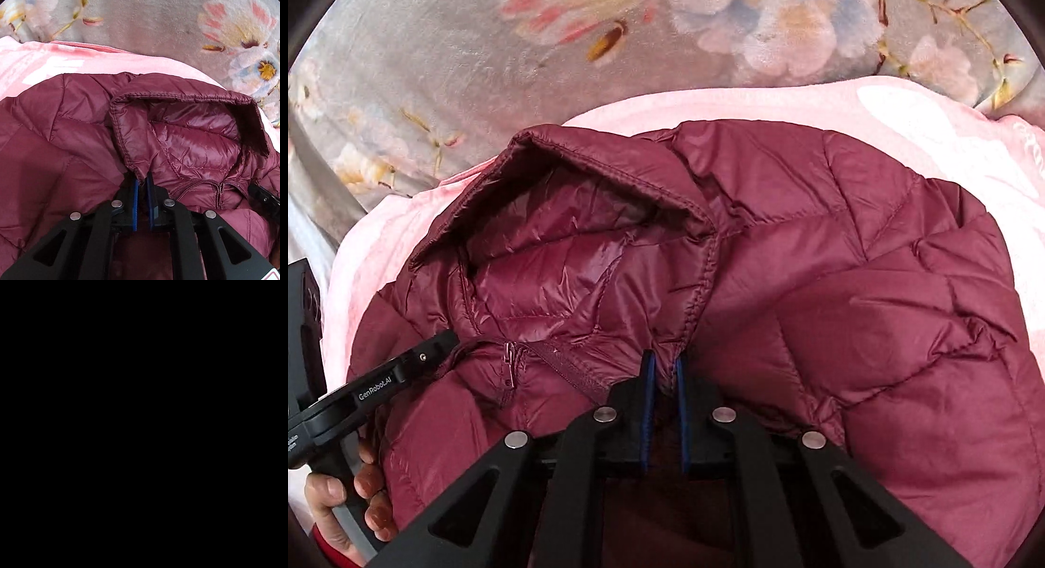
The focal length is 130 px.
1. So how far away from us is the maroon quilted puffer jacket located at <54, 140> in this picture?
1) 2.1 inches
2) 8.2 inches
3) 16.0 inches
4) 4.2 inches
4
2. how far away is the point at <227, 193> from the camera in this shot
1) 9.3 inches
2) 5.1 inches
2
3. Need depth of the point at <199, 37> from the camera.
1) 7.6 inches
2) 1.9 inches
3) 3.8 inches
1
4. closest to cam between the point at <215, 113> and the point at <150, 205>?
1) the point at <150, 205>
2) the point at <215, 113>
1
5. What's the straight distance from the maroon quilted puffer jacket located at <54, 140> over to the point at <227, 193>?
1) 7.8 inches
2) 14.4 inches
1
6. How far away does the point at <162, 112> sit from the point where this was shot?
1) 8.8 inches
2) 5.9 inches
2
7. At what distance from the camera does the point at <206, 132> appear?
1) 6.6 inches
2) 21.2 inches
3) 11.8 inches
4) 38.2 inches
1
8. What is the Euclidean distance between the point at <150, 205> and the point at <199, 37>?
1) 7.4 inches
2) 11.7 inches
2
